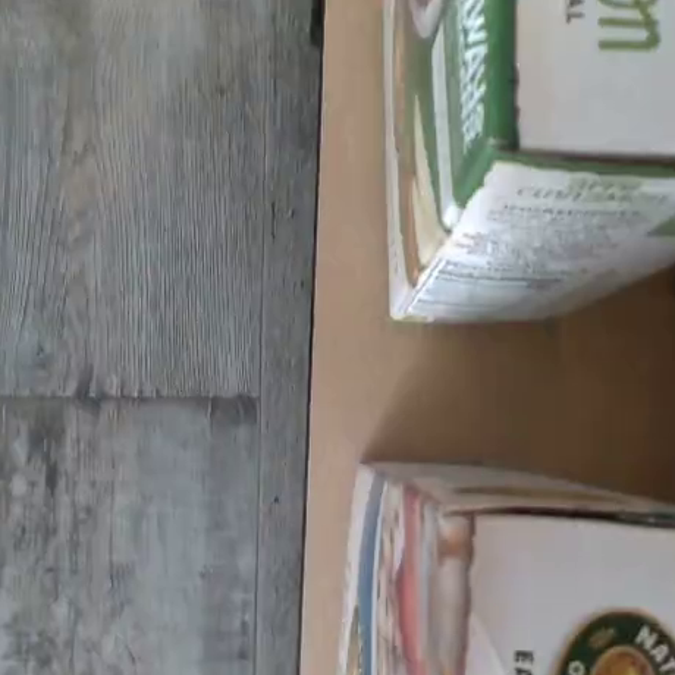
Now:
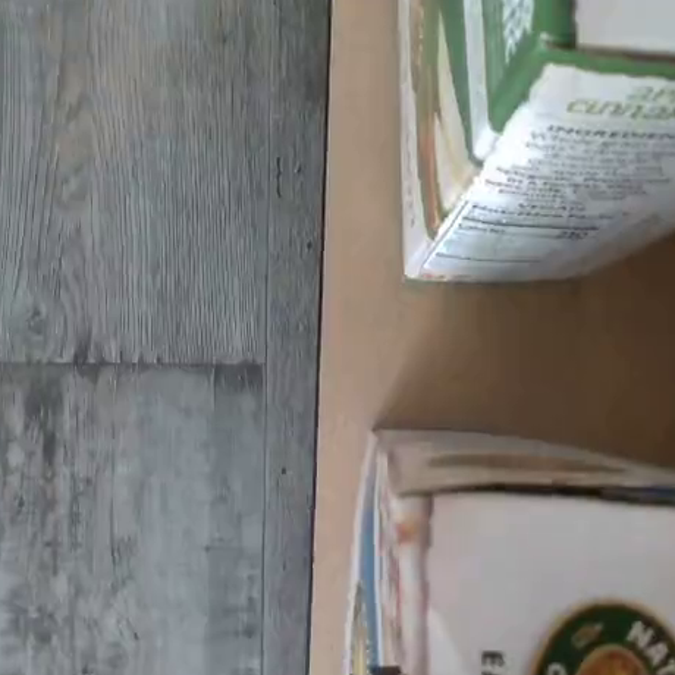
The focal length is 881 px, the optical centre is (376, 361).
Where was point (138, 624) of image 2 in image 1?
[136, 647]
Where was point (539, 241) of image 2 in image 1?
[509, 290]
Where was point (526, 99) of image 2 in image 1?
[481, 185]
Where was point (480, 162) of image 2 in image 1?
[449, 229]
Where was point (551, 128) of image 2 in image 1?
[505, 207]
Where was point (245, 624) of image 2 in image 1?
[239, 646]
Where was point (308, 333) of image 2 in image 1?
[300, 368]
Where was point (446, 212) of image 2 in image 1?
[423, 265]
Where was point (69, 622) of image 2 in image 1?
[69, 646]
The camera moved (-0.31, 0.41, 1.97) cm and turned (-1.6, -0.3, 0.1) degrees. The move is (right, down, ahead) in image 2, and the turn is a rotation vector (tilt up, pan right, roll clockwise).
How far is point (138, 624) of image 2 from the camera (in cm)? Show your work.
In image 1: (136, 647)
Lens distortion: small
Without the rotation = (136, 647) rotated by (1.6, 0.3, -0.1) degrees = (143, 620)
Disparity in x = 143 - 138 = 5 px, too small to triangulate
Depth by eye ≈ 38.2 cm
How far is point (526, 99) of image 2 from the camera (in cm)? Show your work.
In image 1: (481, 185)
Lens distortion: small
Without the rotation = (481, 185) rotated by (1.6, 0.3, -0.1) degrees = (486, 159)
Disparity in y = 159 - 99 = 60 px
Pixels from centre = 159 - 361 = -202 px
Depth = (focal length × move down - pixels from centre × move ahead) / disparity = (881 × 0.41 - (-202) × 1.97) / 60 = (361.21 - (-397.94)) / 60 = 759.15 / 60 = 12.7 cm
